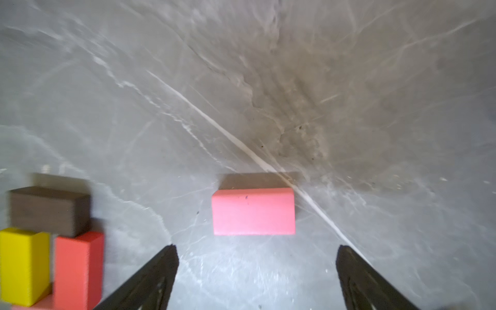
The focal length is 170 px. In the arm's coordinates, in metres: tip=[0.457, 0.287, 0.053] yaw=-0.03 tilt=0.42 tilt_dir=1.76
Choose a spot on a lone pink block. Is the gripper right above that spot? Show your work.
Lone pink block: pixel (253, 212)
Going straight down, the gripper lands at: (258, 229)
Offset right in the picture: about -0.003 m
Offset up in the picture: about 0.012 m
Picture right, in the arm's axes = (cos(yaw), sin(yaw)) = (cos(-0.03), sin(-0.03)) = (1.000, -0.030)
Picture up, in the arm's axes = (-sin(yaw), cos(yaw)) = (0.030, 1.000)
Move = offset right * picture right + offset up * picture up = -0.003 * (1.000, -0.030) + 0.012 * (0.030, 1.000) = (-0.003, 0.012) m
Target = tip + move = (0.457, 0.287) + (-0.003, 0.012) = (0.454, 0.299) m
Length of the move = sqrt((-0.003)^2 + 0.012^2) = 0.012 m
Lined up (within 0.02 m)? 0.012 < 0.02, so yes
